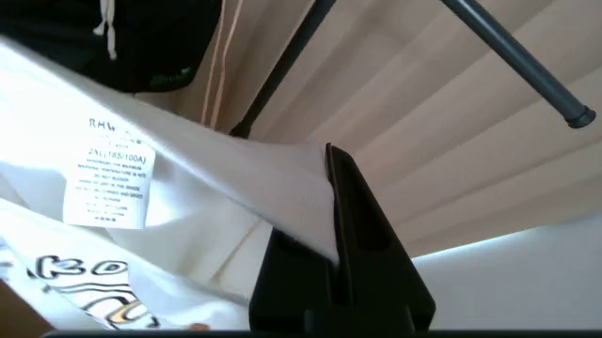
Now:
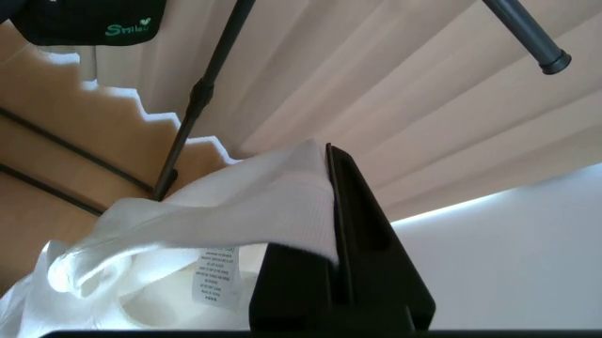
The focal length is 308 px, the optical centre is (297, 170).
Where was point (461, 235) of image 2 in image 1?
[481, 274]
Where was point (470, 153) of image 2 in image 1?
[488, 192]
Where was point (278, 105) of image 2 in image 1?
[299, 143]
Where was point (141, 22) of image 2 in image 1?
[182, 70]
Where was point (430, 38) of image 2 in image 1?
[445, 85]
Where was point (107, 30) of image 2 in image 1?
[152, 80]
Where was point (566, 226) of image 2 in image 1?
[592, 269]
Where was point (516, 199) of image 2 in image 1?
[537, 239]
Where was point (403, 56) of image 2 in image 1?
[420, 101]
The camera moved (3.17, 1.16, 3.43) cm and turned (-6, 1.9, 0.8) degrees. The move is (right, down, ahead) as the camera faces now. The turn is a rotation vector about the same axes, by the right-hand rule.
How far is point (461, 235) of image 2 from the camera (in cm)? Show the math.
Match in image 1: (481, 274)
Lens distortion: small
Without the rotation = (481, 274) rotated by (6, -1.9, -0.8) degrees = (464, 235)
Parallax in x = 464 − 461 = 3 px, too small to triangulate
Estimated depth ≈ 106.2 cm
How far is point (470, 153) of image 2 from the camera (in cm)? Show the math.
Match in image 1: (488, 192)
Lens distortion: small
Without the rotation = (488, 192) rotated by (6, -1.9, -0.8) degrees = (474, 157)
Parallax in x = 474 − 470 = 4 px, too small to triangulate
Estimated depth ≈ 95.0 cm
